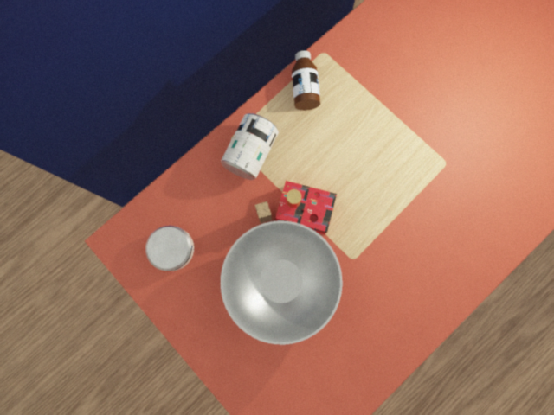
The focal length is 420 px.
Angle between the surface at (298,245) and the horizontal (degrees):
42
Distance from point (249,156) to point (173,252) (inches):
9.0
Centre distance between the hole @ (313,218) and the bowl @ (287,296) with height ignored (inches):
5.1
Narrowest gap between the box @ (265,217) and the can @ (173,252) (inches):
5.3
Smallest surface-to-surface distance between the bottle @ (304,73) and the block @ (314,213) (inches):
6.2
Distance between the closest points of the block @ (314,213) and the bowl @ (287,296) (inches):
0.4
